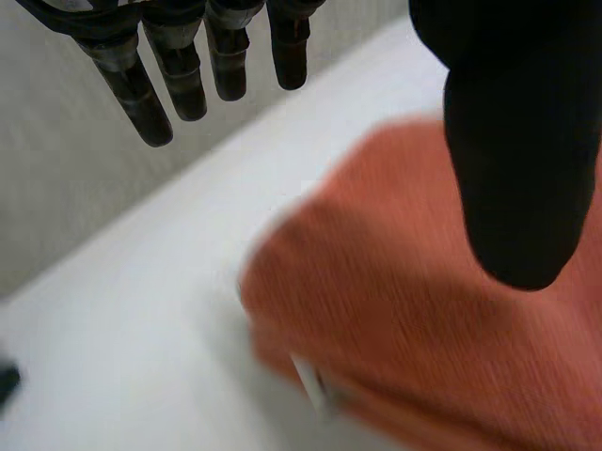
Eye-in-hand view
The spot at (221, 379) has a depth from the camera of 8.8in.
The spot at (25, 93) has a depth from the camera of 19.3in.
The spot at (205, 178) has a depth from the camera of 21.6in.
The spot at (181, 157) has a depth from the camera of 24.7in.
